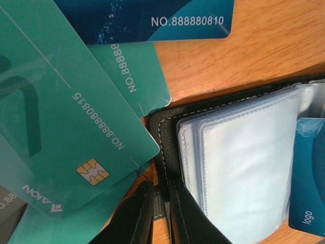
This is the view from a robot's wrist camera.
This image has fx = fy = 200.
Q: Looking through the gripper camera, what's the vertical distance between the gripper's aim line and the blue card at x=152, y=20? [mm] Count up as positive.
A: +73
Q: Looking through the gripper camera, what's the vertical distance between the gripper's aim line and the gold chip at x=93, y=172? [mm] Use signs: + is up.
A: +19
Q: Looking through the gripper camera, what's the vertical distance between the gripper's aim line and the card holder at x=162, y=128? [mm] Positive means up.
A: +34
